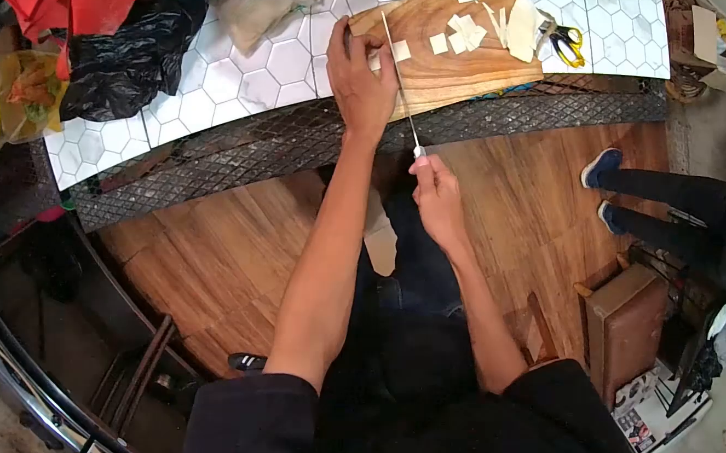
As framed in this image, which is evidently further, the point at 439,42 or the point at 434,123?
the point at 434,123

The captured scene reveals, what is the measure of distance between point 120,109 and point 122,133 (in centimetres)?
5.3

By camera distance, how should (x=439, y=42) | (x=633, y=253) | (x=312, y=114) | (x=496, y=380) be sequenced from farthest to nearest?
(x=633, y=253)
(x=312, y=114)
(x=439, y=42)
(x=496, y=380)

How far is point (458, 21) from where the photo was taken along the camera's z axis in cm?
38.5

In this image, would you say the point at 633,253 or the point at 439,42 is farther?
the point at 633,253

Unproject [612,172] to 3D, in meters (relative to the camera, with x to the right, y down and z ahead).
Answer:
(1.230, -0.272, 1.311)

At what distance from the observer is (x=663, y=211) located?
1360 mm

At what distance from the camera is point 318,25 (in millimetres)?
399

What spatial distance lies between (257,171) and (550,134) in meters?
1.265

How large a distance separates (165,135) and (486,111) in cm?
49.8

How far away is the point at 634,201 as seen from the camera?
53.80 inches

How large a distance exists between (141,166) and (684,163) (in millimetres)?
2286

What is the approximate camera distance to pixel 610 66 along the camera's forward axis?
0.427 m

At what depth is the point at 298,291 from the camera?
1.020 feet

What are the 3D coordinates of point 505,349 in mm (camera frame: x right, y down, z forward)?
(166, 146, 350)

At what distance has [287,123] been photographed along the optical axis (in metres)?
0.464

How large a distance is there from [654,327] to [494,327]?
178.7 centimetres

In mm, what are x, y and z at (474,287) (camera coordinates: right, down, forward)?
(130, 72, 373)

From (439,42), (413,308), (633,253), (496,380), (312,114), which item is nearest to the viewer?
(496,380)

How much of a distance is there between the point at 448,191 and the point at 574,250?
4.799 feet

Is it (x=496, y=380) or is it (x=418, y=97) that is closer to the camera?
(x=496, y=380)

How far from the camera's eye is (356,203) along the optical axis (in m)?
0.369

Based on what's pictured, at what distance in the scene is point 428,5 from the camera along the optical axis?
373mm
